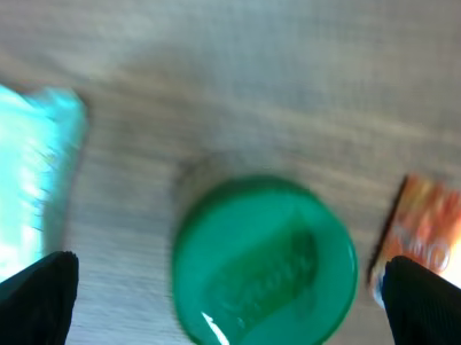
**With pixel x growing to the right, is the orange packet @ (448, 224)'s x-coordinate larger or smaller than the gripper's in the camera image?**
larger

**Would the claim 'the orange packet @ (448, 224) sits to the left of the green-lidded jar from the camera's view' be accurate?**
no

